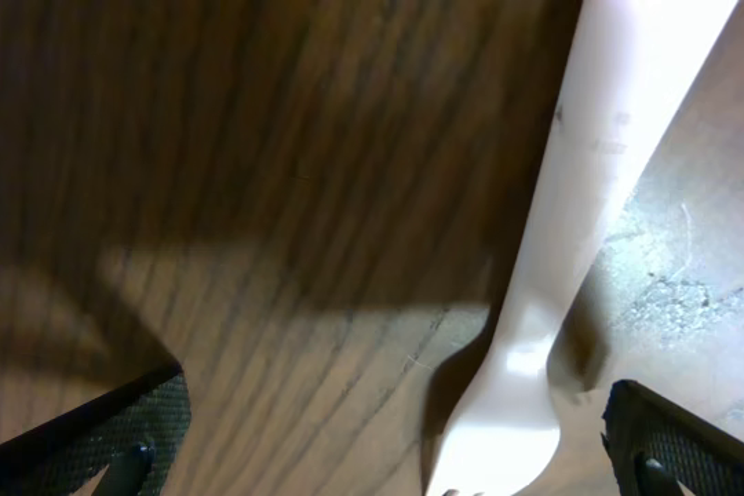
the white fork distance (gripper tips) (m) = 0.079
